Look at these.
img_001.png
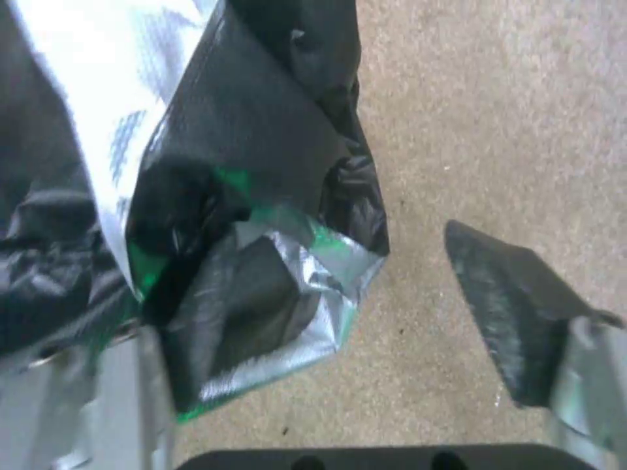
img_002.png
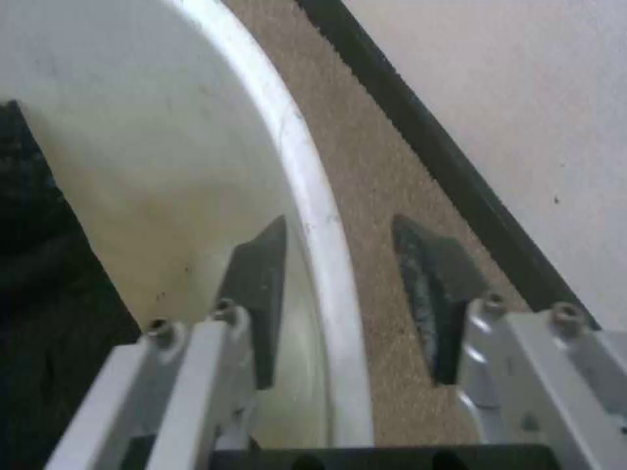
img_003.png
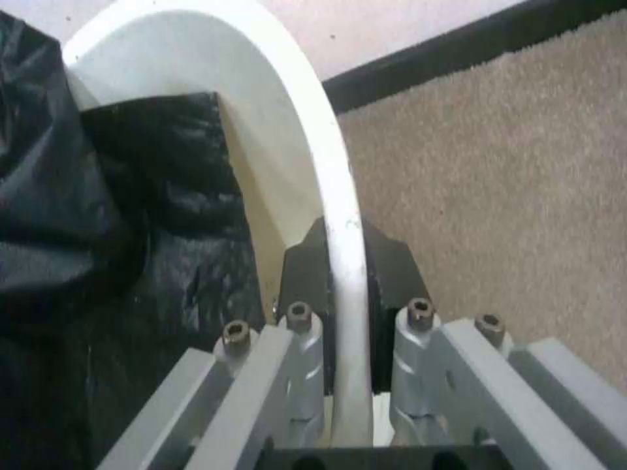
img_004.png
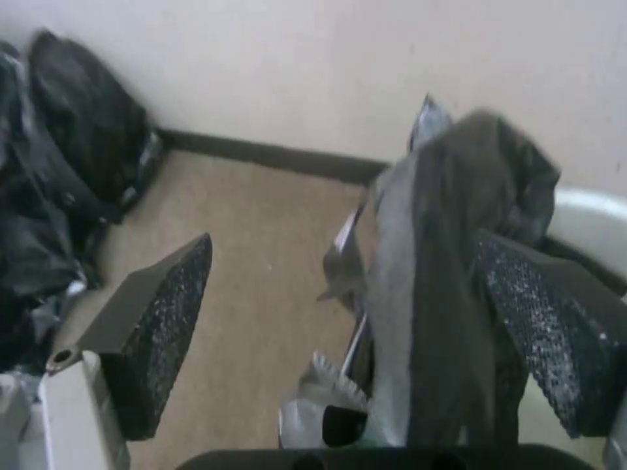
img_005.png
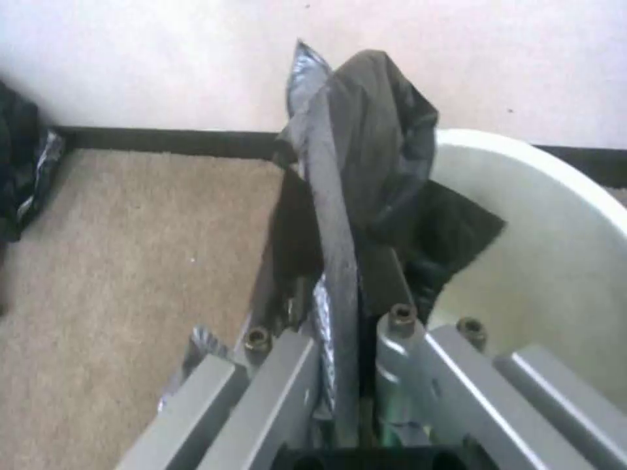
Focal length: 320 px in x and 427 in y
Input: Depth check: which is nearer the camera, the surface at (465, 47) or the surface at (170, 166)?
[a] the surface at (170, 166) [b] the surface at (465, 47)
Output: b
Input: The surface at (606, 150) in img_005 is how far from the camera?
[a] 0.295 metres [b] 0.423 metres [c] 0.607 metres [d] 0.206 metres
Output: b
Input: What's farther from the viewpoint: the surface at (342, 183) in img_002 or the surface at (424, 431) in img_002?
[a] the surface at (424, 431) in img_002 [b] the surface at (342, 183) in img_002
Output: b
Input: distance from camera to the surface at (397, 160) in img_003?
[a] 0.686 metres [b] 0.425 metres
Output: b
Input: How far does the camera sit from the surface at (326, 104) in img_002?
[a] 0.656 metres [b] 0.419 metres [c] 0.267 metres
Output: b
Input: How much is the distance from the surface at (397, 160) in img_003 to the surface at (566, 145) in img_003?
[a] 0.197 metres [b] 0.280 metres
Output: a
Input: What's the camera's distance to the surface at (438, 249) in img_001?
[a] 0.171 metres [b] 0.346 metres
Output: b
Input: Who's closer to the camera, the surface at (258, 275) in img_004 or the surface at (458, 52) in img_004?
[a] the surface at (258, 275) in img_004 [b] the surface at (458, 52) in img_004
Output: b
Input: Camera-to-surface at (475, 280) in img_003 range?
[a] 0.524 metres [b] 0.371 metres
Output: b
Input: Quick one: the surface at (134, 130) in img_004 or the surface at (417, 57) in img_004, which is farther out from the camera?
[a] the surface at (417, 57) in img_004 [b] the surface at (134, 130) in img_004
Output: b
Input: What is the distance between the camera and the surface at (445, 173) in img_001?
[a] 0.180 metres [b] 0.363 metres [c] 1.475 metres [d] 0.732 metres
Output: b
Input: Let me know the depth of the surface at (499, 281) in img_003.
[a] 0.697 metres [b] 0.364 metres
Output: b
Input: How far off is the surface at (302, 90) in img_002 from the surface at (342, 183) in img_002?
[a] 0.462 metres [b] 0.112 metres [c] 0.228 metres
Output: b
